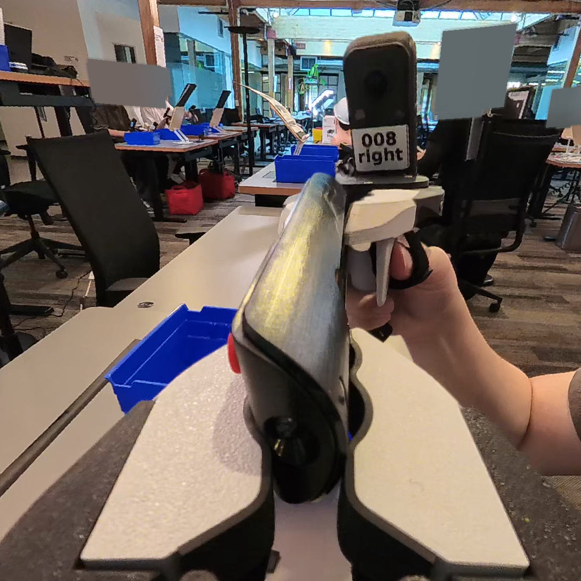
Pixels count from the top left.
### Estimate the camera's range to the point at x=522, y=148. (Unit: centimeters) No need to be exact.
It's about 200 cm away.

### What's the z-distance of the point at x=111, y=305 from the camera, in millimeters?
Maybe 1273 mm.

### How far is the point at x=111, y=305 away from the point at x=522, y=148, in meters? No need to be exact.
Looks like 1.89 m.

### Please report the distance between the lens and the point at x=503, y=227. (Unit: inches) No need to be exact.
89 in, roughly.

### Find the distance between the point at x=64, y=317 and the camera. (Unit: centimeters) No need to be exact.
That's 243 cm.

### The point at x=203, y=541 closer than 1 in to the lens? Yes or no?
No

